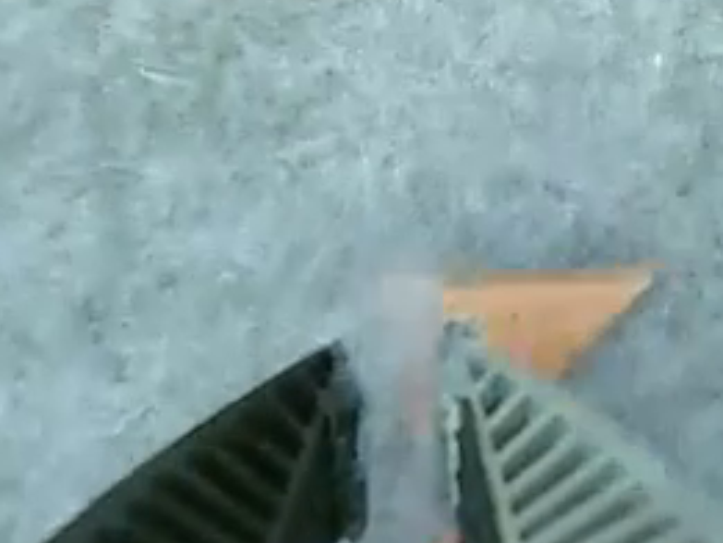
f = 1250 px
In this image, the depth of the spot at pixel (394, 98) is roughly 14.5 centimetres.
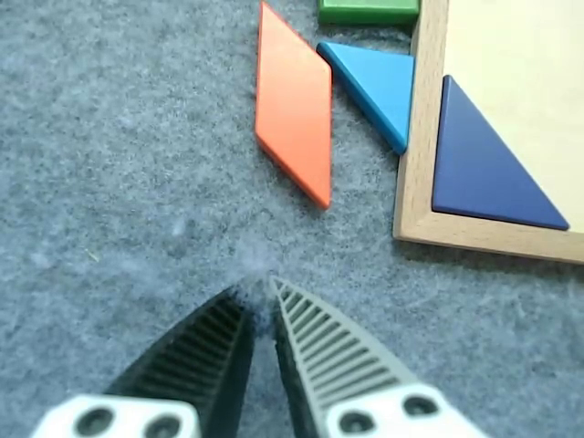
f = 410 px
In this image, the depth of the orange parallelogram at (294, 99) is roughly 13.6 centimetres.
